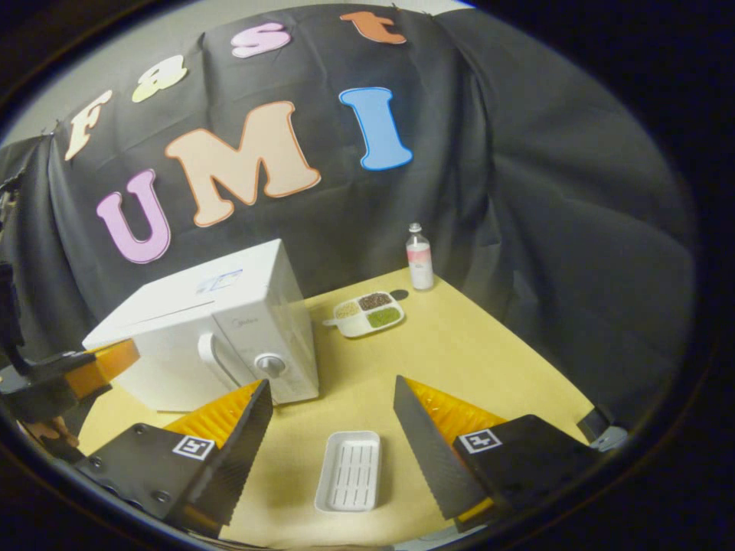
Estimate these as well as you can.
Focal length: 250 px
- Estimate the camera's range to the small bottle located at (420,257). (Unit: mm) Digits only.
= 602
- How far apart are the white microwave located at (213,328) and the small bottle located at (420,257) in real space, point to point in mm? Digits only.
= 489
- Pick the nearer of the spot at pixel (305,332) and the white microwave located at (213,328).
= white microwave located at (213,328)
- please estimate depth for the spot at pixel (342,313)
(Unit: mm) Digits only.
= 607
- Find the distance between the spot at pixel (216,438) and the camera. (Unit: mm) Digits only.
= 64
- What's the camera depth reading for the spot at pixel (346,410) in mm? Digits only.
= 343
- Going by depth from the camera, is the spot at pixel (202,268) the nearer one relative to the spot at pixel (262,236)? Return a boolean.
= true
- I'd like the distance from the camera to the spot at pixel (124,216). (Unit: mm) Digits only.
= 439
